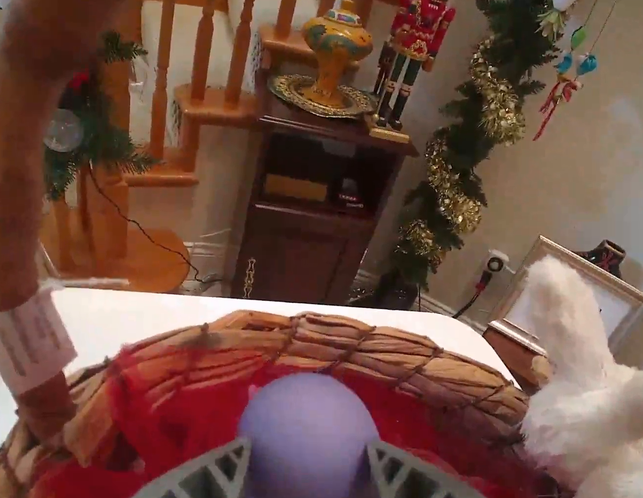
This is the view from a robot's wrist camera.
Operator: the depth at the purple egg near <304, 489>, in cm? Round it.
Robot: 11
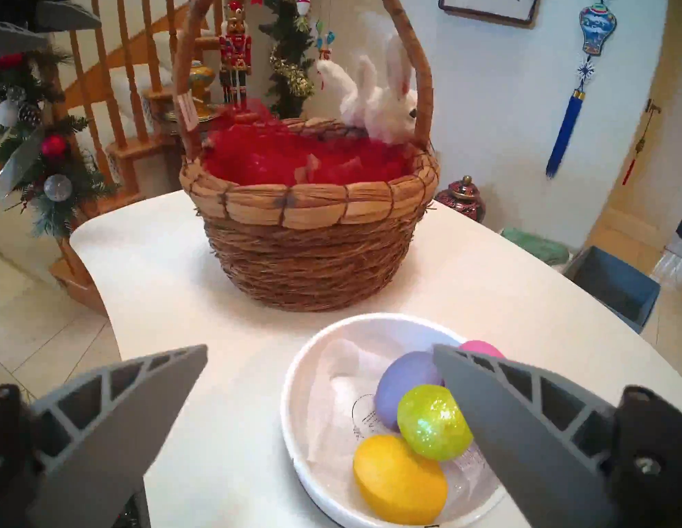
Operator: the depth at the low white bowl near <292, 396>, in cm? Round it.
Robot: 19
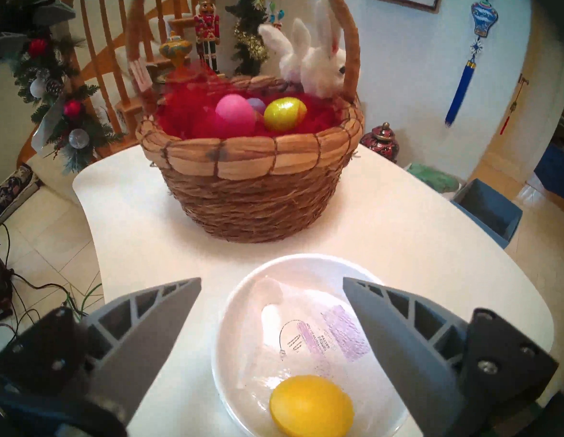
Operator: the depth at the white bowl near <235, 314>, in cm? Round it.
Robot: 16
